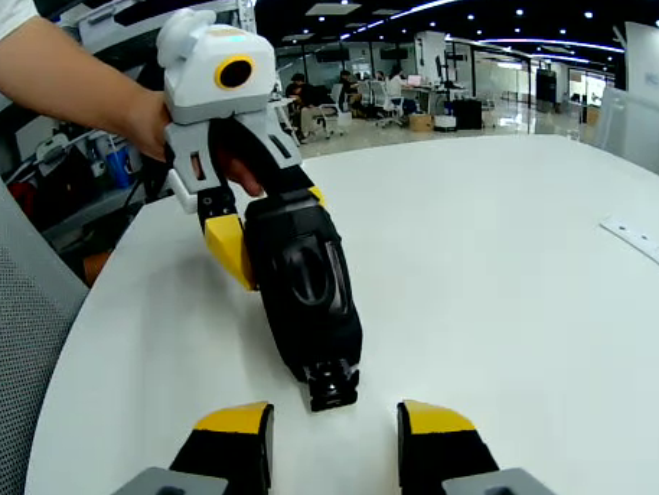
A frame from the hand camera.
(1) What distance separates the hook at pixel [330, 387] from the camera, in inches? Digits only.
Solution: 5.4
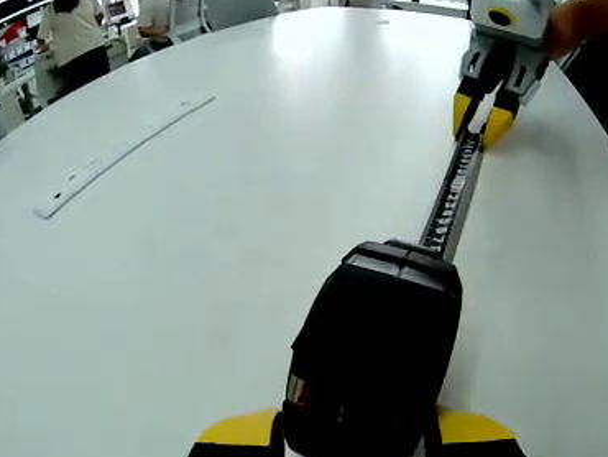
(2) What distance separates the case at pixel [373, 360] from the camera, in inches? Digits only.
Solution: 3.4
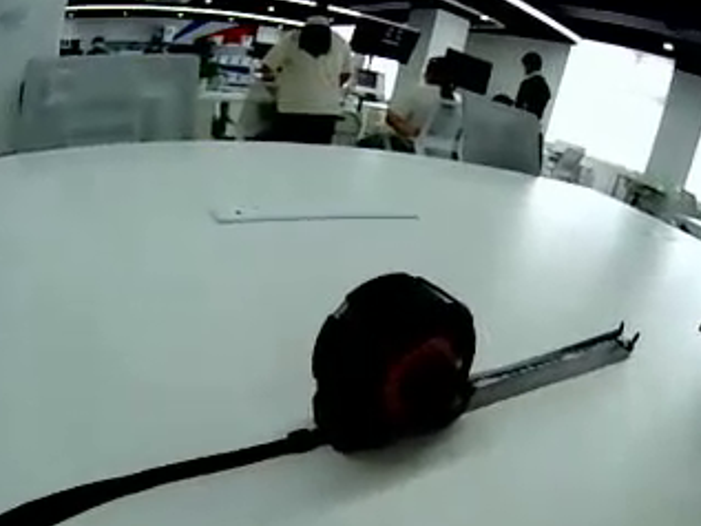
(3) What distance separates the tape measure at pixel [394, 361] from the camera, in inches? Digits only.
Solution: 8.2
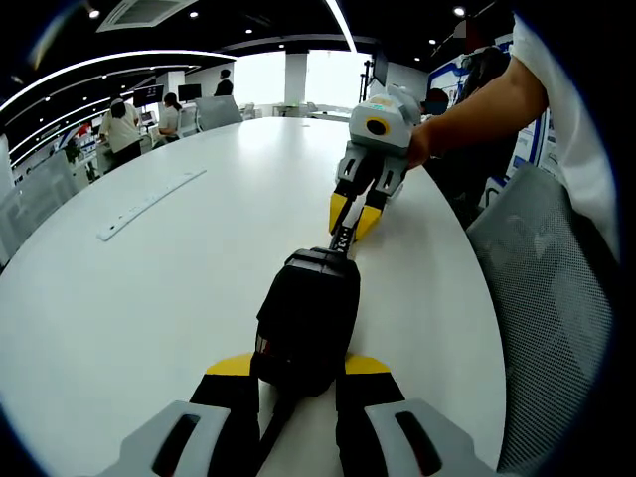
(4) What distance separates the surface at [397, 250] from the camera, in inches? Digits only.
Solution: 10.0
